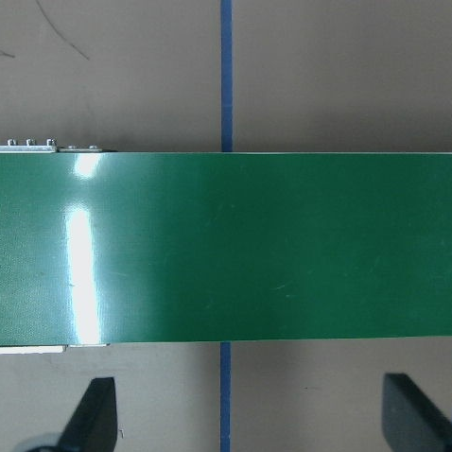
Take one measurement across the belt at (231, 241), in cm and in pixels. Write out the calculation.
Actual span ≈ 15.0 cm
Opposite edges: (230, 153), (233, 340)
Span in pixels = √((233 - 230)² + (340 - 153)²) = 187 px
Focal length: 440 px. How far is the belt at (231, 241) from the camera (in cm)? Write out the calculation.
Depth = focal length · actual span / span in pixels = 440 · 15.0 / 187 = 35.3 cm
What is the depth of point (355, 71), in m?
0.40
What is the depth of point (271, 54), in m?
0.40
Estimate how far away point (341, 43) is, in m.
0.40
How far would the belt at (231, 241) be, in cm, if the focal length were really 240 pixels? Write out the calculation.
Depth = focal length · actual span / span in pixels = 240 · 15.0 / 187 = 19.3 cm
